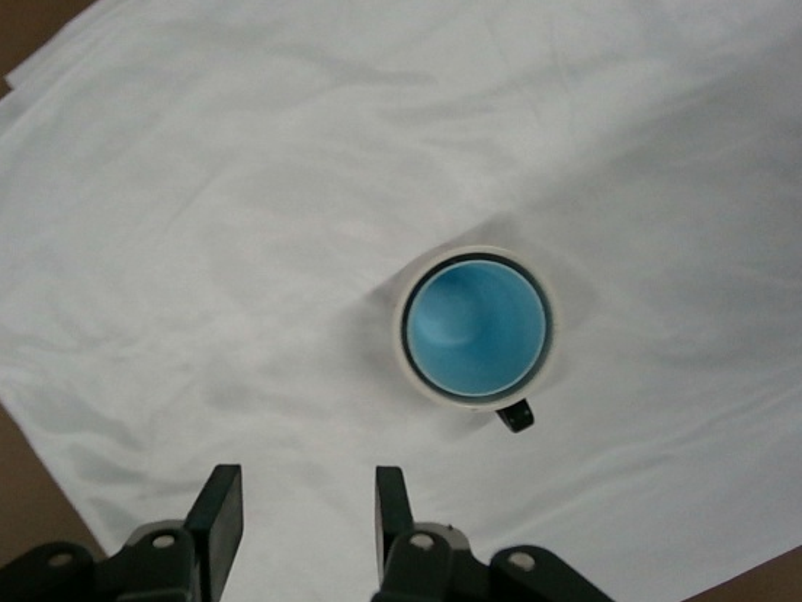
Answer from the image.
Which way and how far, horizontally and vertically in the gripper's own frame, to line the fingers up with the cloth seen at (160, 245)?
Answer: 0.115 meters to the left / 0.086 meters up
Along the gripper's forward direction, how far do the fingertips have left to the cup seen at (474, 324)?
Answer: ~0.226 meters
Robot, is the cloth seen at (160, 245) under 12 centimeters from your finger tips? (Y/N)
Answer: N
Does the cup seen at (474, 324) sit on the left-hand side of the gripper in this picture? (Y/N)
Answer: N
